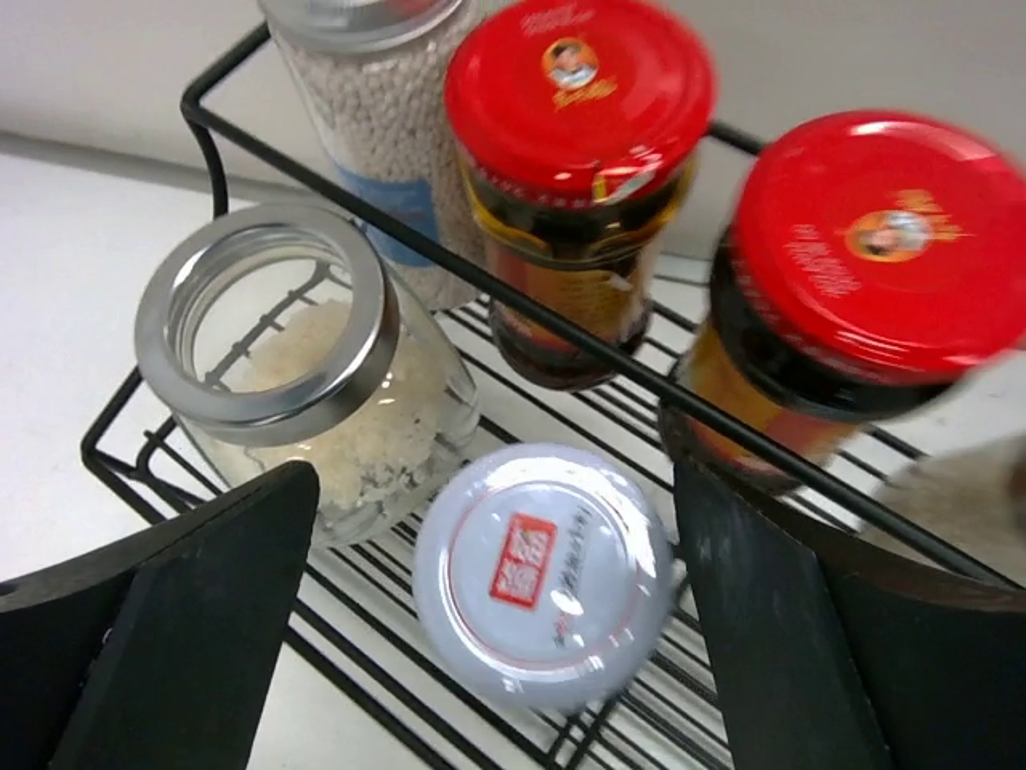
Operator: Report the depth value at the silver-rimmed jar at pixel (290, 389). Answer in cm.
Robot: About 15.9 cm.
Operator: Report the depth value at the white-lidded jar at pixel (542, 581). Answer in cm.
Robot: About 14.3 cm.
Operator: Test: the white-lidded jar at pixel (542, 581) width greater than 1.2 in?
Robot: Yes.
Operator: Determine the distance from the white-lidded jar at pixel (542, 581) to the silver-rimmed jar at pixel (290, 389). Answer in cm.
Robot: About 7.8 cm.
